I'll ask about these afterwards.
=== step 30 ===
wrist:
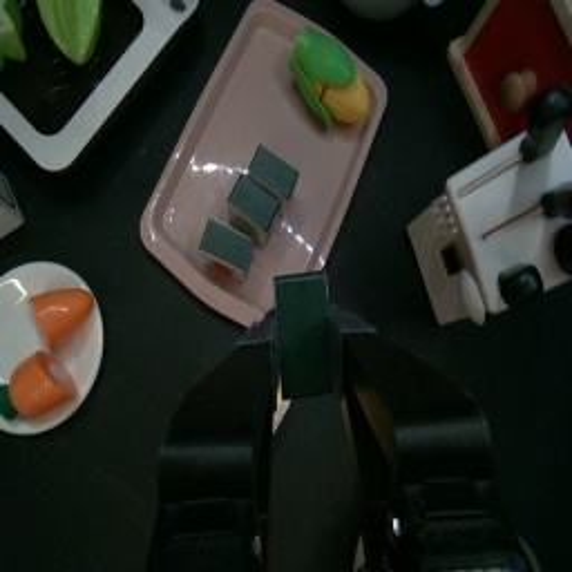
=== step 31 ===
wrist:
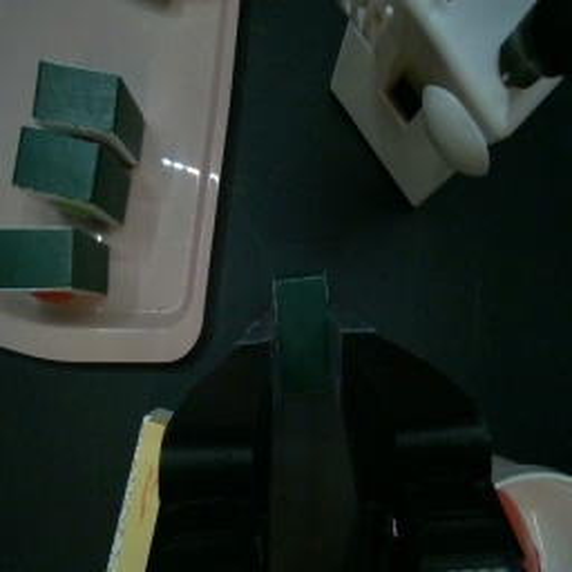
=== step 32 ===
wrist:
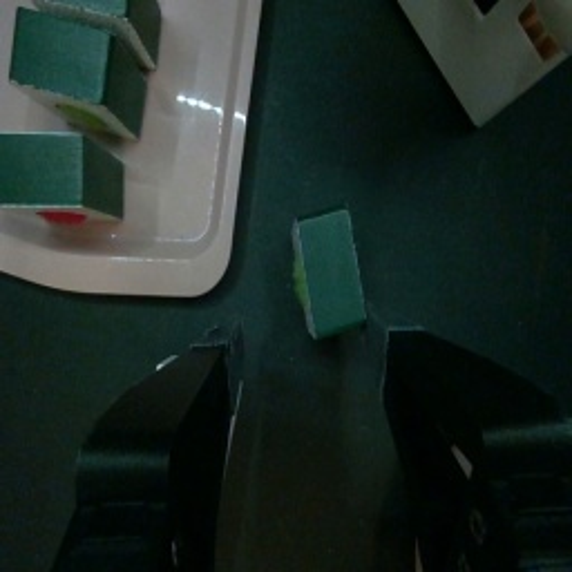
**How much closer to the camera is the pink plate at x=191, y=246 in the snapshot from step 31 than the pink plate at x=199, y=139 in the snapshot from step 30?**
0.128 m

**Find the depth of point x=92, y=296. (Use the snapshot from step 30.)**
Roughly 0.279 m

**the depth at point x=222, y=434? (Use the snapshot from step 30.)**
Roughly 0.073 m

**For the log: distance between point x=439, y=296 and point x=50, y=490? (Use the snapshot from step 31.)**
Roughly 0.224 m

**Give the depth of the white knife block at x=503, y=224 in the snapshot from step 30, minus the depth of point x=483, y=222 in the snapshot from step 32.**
0.043 m

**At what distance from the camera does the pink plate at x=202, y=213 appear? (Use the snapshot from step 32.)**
Roughly 0.168 m

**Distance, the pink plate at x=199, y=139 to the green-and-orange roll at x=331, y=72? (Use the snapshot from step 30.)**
Roughly 0.126 m

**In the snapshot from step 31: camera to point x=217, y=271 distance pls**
Roughly 0.196 m

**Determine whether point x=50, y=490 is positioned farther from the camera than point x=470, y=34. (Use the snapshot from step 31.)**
Yes

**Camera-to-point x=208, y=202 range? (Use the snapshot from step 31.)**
Roughly 0.188 m

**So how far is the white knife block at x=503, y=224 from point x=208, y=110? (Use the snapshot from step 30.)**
Roughly 0.251 m

